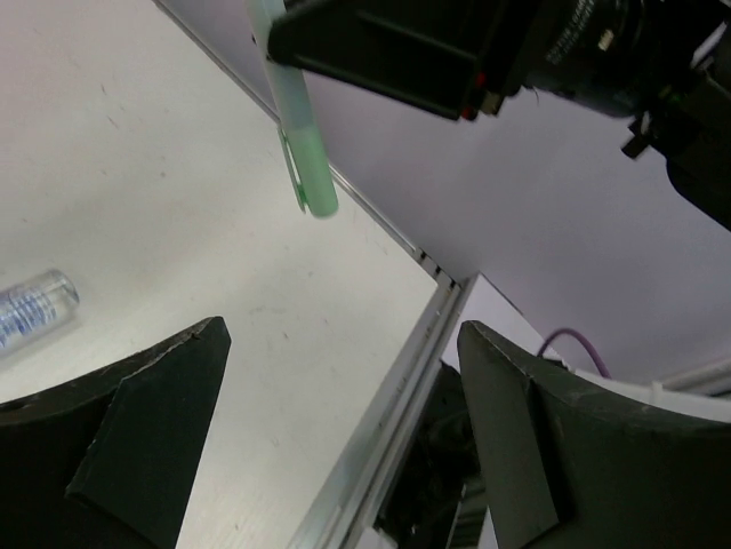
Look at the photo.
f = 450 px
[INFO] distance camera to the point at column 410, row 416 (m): 0.457
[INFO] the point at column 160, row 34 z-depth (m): 0.535
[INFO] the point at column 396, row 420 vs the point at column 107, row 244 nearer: point at column 107, row 244
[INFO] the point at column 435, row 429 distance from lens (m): 0.433
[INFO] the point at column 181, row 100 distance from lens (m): 0.499
